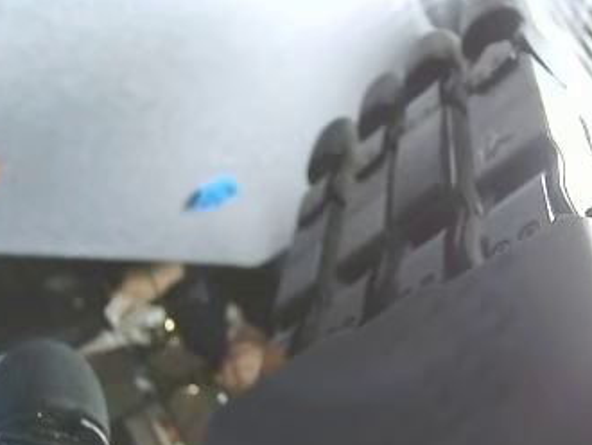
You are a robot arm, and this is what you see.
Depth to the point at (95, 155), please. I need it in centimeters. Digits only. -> 43.1
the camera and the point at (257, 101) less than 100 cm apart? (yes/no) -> Yes.
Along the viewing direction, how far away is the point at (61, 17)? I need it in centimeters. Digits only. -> 29.8
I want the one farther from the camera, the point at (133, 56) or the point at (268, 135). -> point at (268, 135)
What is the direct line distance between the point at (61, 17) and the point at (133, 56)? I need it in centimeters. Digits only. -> 5.7
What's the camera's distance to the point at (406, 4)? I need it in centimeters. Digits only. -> 45.9
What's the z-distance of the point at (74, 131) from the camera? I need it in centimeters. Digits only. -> 39.1
